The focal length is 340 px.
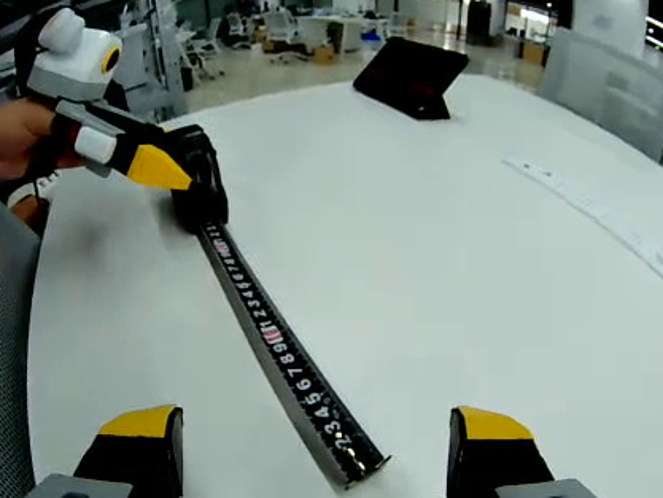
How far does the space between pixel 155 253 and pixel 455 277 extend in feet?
0.822

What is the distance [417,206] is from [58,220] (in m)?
0.416

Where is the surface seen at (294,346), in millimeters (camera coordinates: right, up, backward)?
(-22, -59, -196)

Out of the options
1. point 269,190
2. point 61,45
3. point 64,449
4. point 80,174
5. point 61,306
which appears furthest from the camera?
point 80,174

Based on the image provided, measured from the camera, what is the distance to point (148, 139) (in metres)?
0.269

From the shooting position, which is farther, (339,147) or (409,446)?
(339,147)

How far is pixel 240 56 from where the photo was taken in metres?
4.270

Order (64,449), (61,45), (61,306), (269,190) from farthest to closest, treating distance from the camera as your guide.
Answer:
(269,190)
(61,306)
(61,45)
(64,449)

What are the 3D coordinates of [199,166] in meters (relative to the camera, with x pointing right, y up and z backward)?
(-0.113, 0.071, -0.268)

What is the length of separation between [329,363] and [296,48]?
480.5 centimetres

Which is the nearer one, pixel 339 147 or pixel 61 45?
pixel 61 45

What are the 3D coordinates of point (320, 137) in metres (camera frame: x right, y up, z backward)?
(-0.014, 0.146, -0.427)

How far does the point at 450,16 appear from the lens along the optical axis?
15.475 feet

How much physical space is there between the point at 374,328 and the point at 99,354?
19.5 cm

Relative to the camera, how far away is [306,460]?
0.500 ft

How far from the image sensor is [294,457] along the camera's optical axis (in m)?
0.153

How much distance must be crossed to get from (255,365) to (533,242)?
0.870 ft

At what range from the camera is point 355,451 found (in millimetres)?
147

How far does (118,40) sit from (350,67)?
12.622 ft

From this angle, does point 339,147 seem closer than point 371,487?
No

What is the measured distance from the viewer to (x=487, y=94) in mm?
636

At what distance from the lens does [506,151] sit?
1.377 feet

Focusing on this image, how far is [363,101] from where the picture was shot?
543 mm
